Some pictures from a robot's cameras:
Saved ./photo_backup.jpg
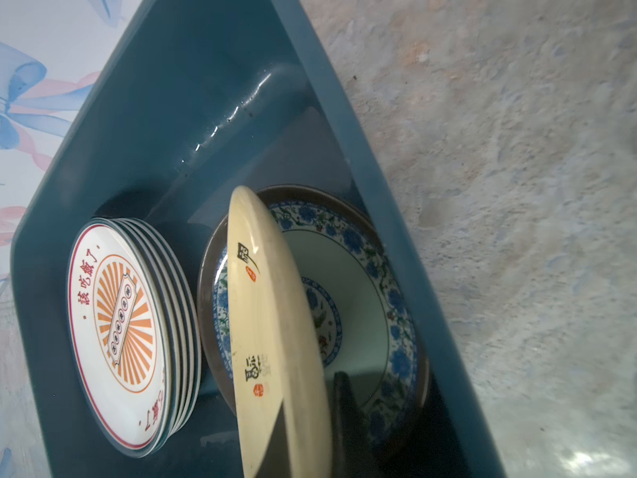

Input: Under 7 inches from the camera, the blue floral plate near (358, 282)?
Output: Yes
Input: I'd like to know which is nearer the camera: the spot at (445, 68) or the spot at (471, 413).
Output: That would be the spot at (471, 413).
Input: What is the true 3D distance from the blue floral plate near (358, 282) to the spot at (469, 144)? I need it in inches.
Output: The distance is about 3.2 inches.
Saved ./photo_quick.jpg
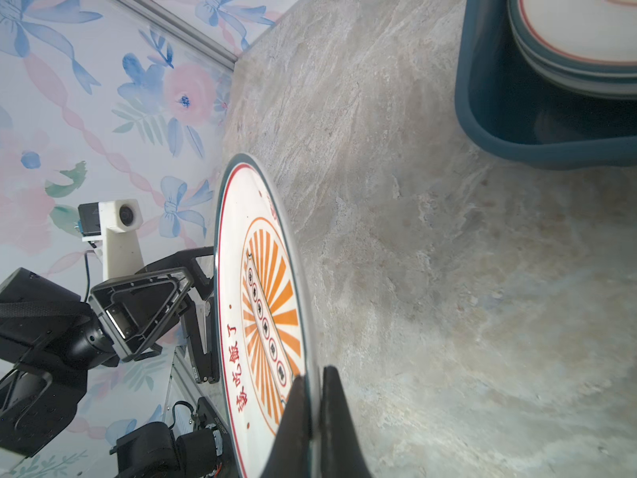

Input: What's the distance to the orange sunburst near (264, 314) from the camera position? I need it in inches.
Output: Around 6.2 inches.
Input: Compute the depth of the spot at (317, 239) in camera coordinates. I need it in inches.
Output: About 14.2 inches from the camera.
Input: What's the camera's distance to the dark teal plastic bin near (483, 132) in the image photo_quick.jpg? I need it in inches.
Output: Its depth is about 6.3 inches.
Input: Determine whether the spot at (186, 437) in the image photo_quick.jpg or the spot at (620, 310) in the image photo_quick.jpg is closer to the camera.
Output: I'd say the spot at (620, 310) in the image photo_quick.jpg.
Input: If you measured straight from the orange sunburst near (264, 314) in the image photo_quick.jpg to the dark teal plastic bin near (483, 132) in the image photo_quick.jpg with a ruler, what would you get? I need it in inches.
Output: Straight line: 6.5 inches.
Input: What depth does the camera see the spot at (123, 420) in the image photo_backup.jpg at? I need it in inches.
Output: Estimated at 9.1 inches.
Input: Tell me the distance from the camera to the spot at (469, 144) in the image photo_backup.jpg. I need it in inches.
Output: The camera is 5.1 inches from the spot at (469, 144) in the image photo_backup.jpg.
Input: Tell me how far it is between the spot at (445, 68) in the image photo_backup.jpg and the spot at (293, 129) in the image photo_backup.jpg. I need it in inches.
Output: Close to 3.4 inches.
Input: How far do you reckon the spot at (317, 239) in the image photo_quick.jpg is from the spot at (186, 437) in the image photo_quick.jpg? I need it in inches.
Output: Roughly 14.8 inches in a straight line.
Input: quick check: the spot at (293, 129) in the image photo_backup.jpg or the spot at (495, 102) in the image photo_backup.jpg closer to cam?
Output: The spot at (495, 102) in the image photo_backup.jpg is the nearer one.
